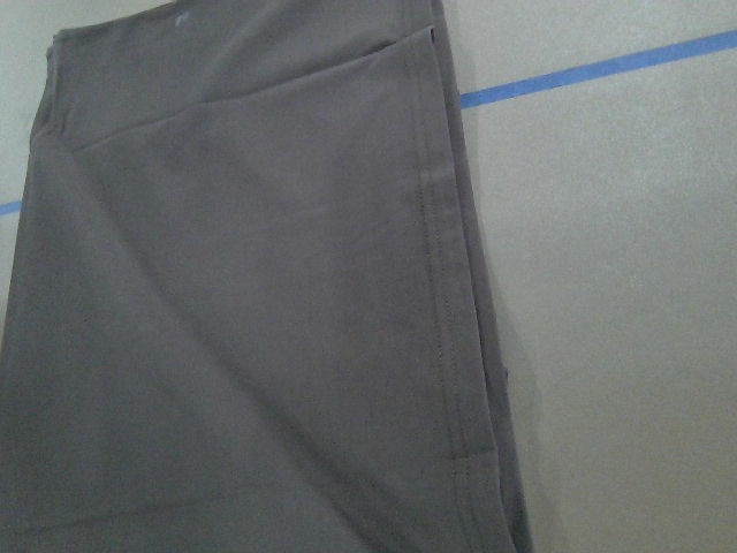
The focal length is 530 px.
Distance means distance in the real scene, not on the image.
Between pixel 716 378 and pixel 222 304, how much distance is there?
26.1 centimetres

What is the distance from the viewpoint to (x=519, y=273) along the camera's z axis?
10.62 inches

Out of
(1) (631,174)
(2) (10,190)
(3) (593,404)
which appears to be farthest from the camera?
(2) (10,190)

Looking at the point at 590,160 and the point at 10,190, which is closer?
the point at 590,160

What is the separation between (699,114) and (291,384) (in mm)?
251

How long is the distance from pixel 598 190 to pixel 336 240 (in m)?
0.144

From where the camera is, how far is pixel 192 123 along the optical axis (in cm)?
39.0

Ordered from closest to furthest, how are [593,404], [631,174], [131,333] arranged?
1. [593,404]
2. [631,174]
3. [131,333]

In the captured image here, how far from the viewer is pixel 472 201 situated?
0.956 ft

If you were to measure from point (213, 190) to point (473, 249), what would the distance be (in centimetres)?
18.5

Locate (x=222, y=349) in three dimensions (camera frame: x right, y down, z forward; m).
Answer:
(-0.088, 0.045, 0.318)

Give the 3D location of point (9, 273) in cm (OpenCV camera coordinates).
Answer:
(-27.9, -0.1, 41.1)

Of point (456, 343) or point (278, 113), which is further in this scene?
point (278, 113)

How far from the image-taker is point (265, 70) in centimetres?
38.2

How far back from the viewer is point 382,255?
0.300 m

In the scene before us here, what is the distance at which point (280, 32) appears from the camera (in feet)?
1.275

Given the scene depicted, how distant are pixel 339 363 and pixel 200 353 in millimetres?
92

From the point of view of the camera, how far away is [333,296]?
0.302 m

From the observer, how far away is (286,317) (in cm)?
30.9

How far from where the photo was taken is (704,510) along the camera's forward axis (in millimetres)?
213

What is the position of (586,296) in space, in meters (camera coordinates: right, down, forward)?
(0.104, 0.010, 0.255)

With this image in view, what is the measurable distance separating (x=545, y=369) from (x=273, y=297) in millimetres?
158

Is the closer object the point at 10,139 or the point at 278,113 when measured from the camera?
the point at 278,113
